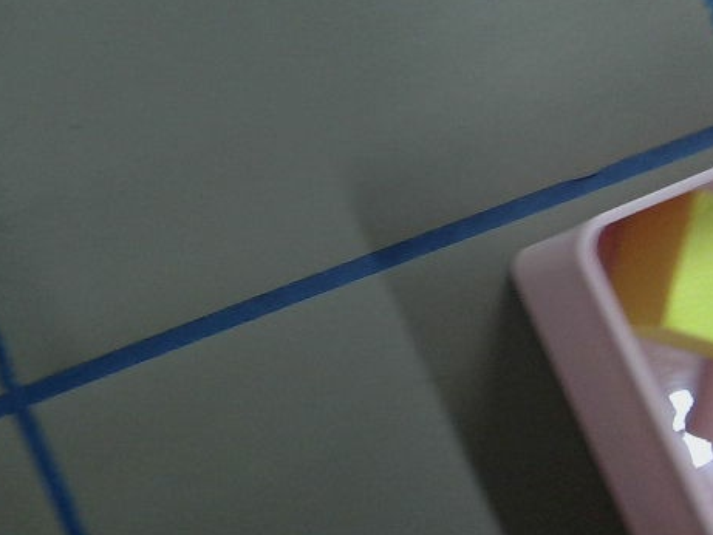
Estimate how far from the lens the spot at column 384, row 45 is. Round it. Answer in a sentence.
In this image, the depth of the spot at column 384, row 45 is roughly 36 cm.
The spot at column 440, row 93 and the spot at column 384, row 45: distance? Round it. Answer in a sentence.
The Euclidean distance from the spot at column 440, row 93 to the spot at column 384, row 45 measures 4 cm.
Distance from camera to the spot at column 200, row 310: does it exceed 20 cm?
yes
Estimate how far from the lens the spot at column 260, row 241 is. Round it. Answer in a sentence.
The range from the camera to the spot at column 260, row 241 is 34 cm.
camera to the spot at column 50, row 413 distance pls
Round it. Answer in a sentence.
Along the camera's viewing axis, the spot at column 50, row 413 is 32 cm out.
